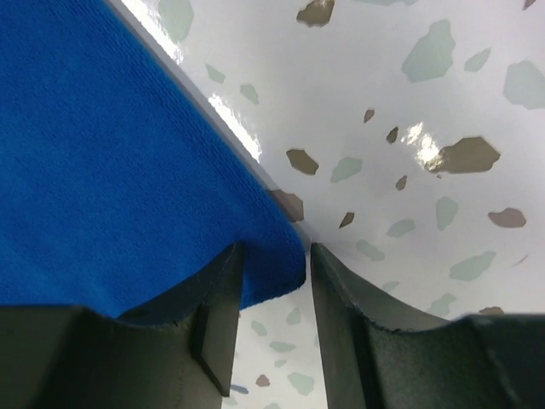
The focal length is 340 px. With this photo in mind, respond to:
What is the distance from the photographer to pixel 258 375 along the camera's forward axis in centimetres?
19.7

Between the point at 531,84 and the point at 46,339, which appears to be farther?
the point at 531,84

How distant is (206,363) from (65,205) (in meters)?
0.124

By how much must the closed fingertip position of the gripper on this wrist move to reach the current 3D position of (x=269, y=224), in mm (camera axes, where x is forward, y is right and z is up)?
(-5, -3, 12)

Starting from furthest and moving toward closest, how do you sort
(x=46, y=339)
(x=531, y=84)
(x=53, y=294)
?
(x=53, y=294) > (x=531, y=84) > (x=46, y=339)

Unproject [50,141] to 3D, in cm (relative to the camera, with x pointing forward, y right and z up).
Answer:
(14.3, -9.9, 2.9)

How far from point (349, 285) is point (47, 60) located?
0.138 metres

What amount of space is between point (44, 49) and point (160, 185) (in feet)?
0.214

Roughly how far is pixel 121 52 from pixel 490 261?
0.169 metres

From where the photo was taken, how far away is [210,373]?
83 mm

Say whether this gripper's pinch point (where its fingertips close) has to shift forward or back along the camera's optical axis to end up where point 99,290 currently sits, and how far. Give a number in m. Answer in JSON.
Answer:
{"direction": "forward", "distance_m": 0.031}

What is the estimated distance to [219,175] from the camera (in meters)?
0.138

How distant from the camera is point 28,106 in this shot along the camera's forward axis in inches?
5.40

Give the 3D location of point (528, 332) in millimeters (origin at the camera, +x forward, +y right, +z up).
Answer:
(32, 24, -12)

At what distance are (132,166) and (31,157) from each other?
50 millimetres

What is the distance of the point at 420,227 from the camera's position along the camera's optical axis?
0.455ft

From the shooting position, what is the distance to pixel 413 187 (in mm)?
131

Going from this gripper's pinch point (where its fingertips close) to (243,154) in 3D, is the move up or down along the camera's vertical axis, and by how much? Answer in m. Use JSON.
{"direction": "up", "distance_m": 0.040}

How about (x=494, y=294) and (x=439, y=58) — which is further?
(x=494, y=294)

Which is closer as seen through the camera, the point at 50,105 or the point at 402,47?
the point at 402,47

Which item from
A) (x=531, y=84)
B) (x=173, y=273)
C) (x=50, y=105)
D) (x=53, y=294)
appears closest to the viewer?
(x=531, y=84)

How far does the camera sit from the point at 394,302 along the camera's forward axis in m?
0.084

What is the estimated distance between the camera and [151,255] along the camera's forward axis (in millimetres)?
163

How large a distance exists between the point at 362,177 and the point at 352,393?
0.272ft

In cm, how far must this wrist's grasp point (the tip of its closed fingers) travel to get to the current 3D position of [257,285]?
2.3

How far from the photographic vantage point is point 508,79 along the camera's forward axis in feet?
0.361

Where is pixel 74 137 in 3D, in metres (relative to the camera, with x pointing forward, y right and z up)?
(0.140, -0.086, 0.030)
